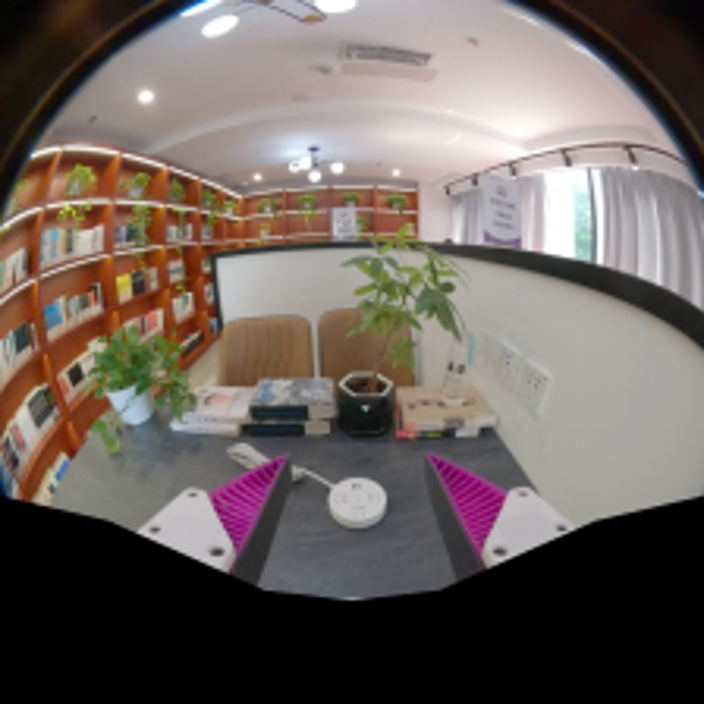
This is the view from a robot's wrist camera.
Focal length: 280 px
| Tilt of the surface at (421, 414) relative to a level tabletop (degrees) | 4 |
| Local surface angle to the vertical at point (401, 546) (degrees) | 90 |
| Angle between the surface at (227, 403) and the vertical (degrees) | 89 |
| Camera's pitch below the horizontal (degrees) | 23 |
